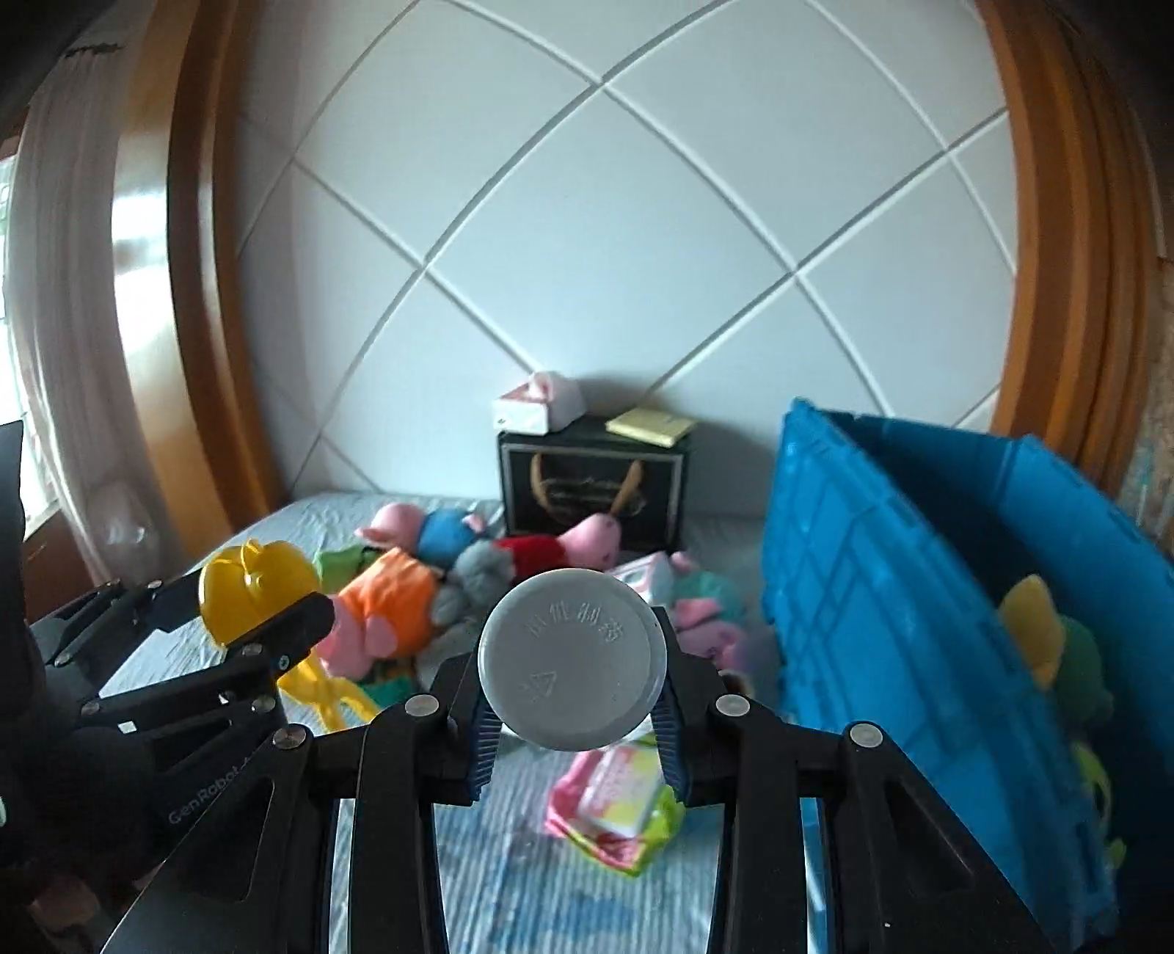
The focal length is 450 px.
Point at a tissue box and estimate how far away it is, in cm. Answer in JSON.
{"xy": [548, 402], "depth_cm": 62.0}
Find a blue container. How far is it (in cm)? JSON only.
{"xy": [899, 528], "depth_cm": 22.6}
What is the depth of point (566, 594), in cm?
8.0
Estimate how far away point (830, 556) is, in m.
0.301
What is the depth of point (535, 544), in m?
0.565
